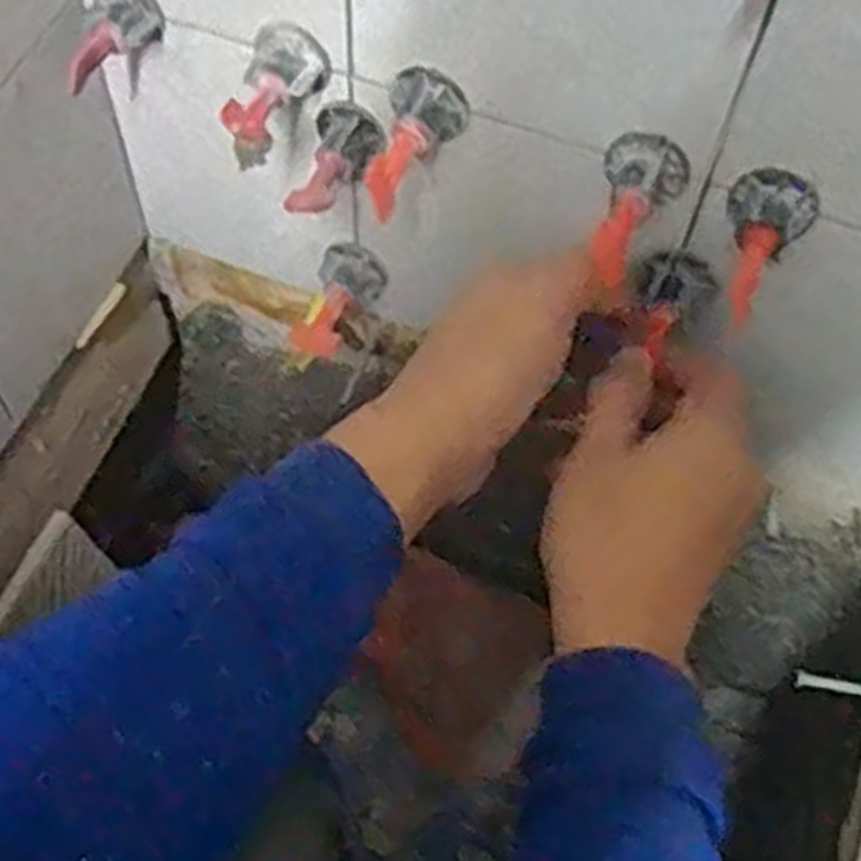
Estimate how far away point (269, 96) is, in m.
0.415
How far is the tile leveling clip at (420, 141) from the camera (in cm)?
41.9
